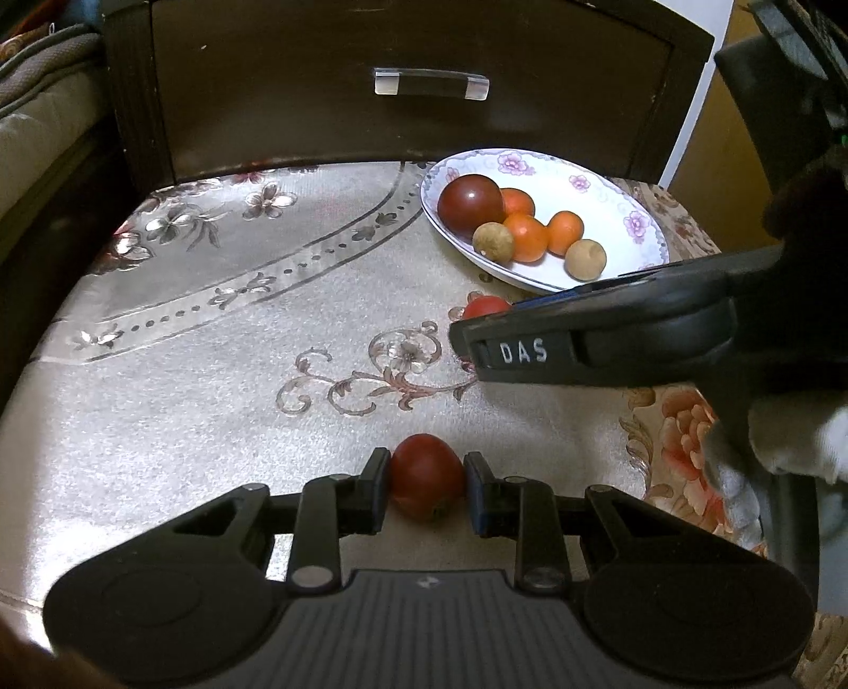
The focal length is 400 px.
If the camera turned away from the white flowered plate located at column 631, row 238 by mistake, from which edge of the view would the white flowered plate located at column 631, row 238 leave, left or right?
Answer: Right
If this photo were flipped top-to-bottom, on which side of centre would the white flowered plate located at column 631, row 238 be: right or left?
Answer: Right
